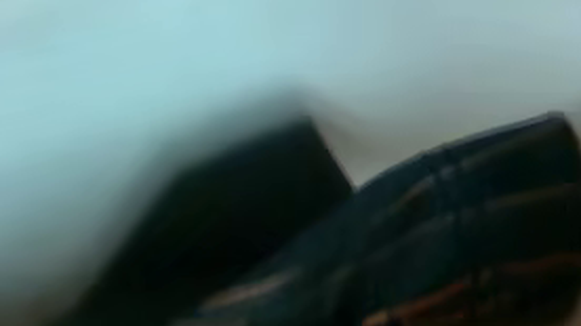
For my depth test, please say which of the point at (270, 62) and the point at (521, 97) is the farther object.
The point at (521, 97)
